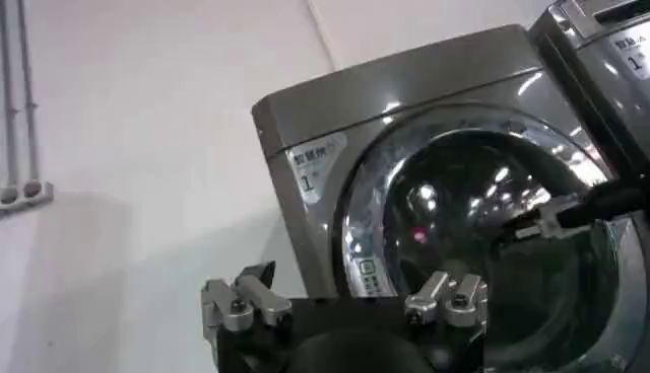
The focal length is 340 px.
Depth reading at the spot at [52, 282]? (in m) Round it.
Around 1.3m.
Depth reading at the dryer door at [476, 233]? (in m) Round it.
Around 0.7m.
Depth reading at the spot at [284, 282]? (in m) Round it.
Around 1.3m.
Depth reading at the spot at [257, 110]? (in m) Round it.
Around 0.7m.
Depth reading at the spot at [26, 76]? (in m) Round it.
Around 1.6m.
